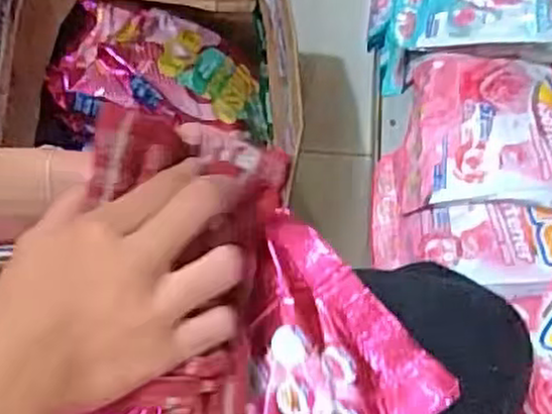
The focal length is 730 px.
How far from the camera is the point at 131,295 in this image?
0.978ft

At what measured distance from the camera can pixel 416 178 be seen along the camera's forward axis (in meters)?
0.590

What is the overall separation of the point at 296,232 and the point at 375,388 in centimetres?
9.2

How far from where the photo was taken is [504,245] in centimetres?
53.8

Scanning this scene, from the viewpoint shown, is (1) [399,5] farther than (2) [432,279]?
Yes

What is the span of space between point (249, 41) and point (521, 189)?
58.0 cm

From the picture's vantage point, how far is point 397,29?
66.2cm

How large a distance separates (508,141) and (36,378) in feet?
1.338

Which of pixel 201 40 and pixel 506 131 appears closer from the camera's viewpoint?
pixel 506 131

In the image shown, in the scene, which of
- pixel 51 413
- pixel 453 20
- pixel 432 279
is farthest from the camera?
pixel 453 20

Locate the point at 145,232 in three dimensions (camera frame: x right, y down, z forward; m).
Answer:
(-0.055, 0.011, 0.305)

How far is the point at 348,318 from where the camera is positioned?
1.194 feet

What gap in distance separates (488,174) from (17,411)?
38.8 cm

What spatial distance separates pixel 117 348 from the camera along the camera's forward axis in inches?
11.66

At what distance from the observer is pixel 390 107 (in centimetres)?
101.2

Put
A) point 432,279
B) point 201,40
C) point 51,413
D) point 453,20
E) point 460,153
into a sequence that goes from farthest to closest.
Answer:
point 201,40, point 453,20, point 460,153, point 432,279, point 51,413

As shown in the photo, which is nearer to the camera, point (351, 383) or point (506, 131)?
point (351, 383)

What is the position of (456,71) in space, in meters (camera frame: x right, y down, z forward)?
(0.150, -0.112, 0.627)

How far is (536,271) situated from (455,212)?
71 mm

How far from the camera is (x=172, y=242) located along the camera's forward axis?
1.012 ft

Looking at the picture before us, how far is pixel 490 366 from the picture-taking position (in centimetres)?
41.3

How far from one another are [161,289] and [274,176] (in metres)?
0.099

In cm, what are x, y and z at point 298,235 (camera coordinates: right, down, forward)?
(1.1, 1.5, 38.5)
